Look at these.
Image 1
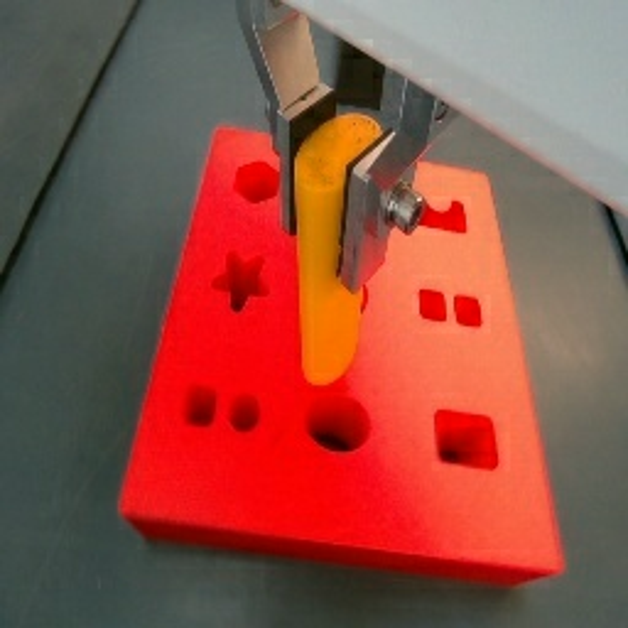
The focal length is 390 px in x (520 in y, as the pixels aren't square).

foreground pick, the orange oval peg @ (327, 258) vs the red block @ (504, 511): the orange oval peg
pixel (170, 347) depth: 22.8 centimeters
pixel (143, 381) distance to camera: 27.0 centimeters
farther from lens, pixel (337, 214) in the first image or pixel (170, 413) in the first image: pixel (170, 413) in the first image
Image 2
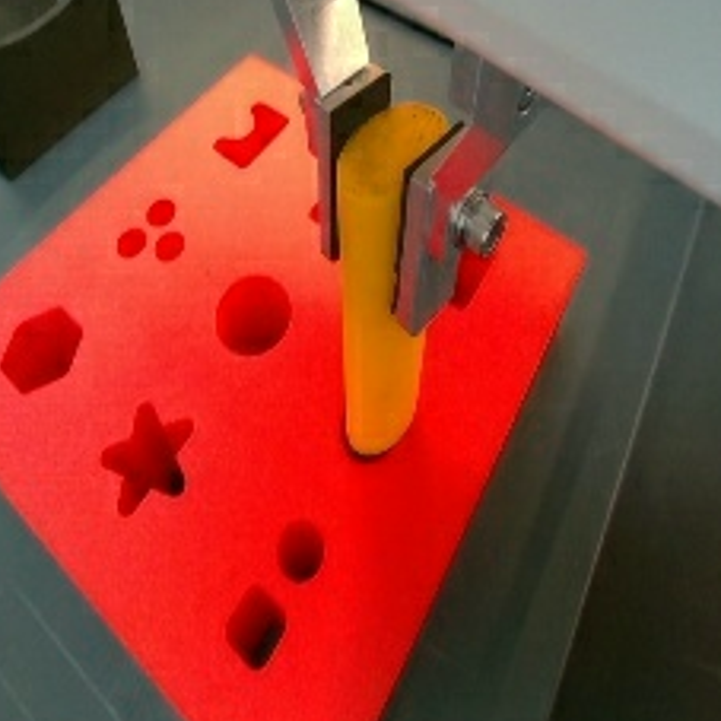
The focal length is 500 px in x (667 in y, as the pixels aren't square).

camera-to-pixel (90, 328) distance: 22.6 centimeters
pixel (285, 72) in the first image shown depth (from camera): 12.0 centimeters
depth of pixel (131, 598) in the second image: 17.6 centimeters
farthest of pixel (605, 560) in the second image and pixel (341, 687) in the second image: pixel (605, 560) in the second image
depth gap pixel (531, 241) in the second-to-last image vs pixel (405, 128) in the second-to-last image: 26.3 centimeters
